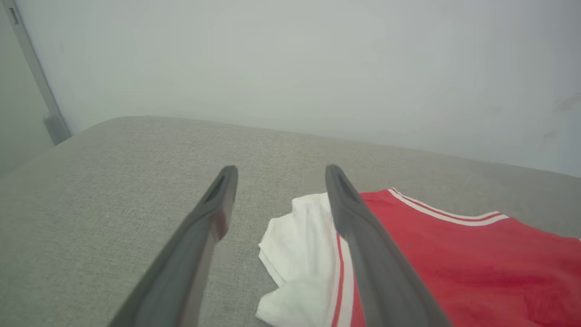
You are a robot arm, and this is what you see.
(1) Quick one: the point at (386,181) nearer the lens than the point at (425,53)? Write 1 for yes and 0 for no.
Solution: 1
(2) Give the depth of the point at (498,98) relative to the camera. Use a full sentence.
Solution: The point at (498,98) lies at roughly 0.558 m from the camera.
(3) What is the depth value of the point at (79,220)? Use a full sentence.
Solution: The point at (79,220) has a depth from the camera of 0.218 m.
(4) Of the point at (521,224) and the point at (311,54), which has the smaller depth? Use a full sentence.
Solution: Between the point at (521,224) and the point at (311,54), the one closer to the camera is the point at (521,224).
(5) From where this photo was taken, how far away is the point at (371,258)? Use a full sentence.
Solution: The point at (371,258) sits 0.065 m from the camera.
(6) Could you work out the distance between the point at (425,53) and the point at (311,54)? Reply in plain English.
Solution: Straight-line distance, the point at (425,53) to the point at (311,54): 0.270 m.
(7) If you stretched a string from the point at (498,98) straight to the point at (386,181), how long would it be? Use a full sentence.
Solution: The estimated distance from the point at (386,181) to the point at (498,98) is 0.506 m.
